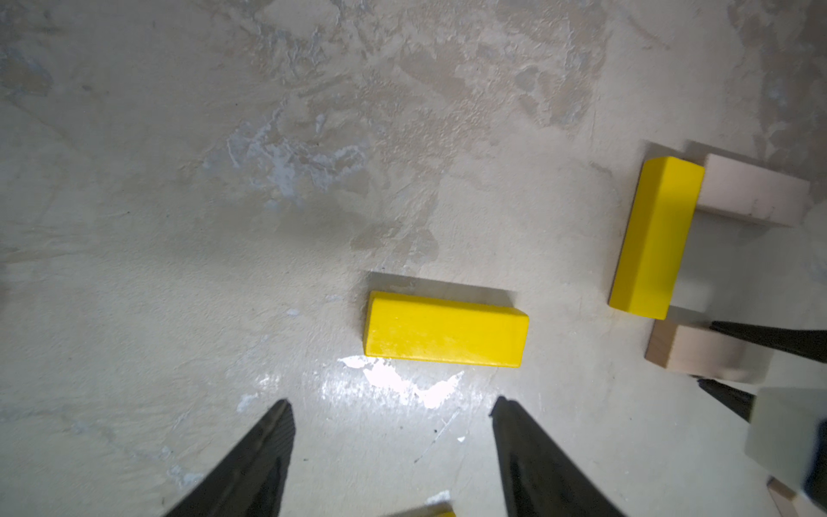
Guess how far the yellow block seen at x=415, y=327 is from the lens. Measure in mm.
153 mm

What is the true length of the yellow block seen at x=415, y=327, not its size in pixels? Measure in mm.
91 mm

